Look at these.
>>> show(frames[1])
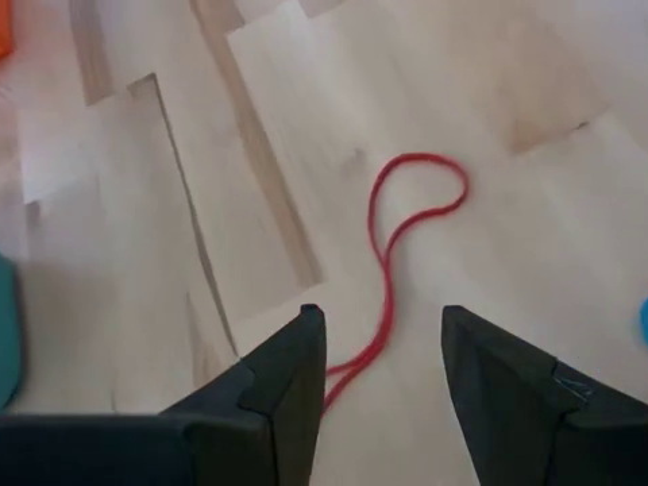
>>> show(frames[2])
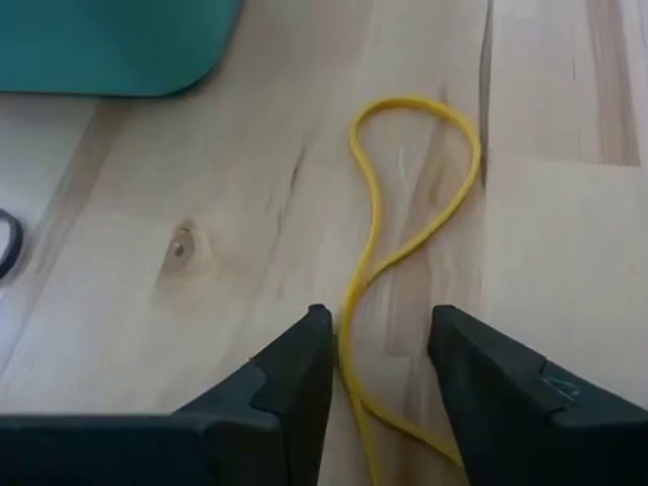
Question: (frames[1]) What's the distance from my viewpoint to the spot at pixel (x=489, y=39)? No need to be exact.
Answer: The depth is 19cm.

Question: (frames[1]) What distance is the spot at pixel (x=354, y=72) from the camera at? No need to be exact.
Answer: Looks like 21cm.

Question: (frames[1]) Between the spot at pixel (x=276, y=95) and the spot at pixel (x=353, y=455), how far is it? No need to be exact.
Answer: Roughly 16cm in a straight line.

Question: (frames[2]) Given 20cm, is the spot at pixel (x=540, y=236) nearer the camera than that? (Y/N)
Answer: Y.

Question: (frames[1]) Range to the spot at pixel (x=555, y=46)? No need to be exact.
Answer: Somewhere near 18cm.

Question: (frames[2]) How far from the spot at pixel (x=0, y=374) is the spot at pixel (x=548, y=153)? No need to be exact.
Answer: Estimated: 16cm.

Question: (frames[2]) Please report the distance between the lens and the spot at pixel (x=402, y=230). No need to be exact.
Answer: The camera is 12cm from the spot at pixel (x=402, y=230).

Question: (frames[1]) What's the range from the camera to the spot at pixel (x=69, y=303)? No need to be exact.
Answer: Roughly 20cm from the viewpoint.

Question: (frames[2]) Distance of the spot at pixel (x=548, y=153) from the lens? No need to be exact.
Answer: Roughly 12cm.

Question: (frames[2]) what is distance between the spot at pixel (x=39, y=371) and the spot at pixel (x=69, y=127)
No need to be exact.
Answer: I get 8cm.

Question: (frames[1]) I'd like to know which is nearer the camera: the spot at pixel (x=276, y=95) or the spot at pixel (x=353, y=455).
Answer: Closer: the spot at pixel (x=353, y=455)

